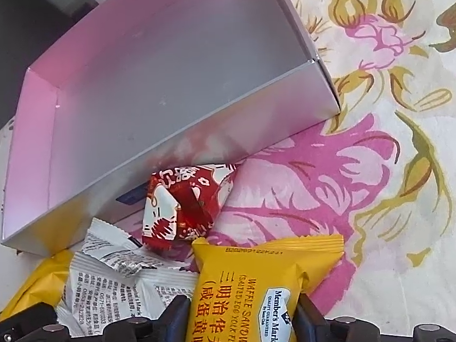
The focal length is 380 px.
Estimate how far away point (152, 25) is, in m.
0.309
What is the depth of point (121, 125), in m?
0.283
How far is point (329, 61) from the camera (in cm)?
21.3
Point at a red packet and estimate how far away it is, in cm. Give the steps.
Location: (185, 197)
Edges: (189, 166), (189, 240)
Span in pixels = 240 − 166 = 74 px
Physical span ≈ 3.8 cm
Depth = focal length × physical span / span in pixels = 380 × 3.8 / 74 = 19.5 cm
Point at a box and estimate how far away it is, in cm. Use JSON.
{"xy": [196, 65], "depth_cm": 26.4}
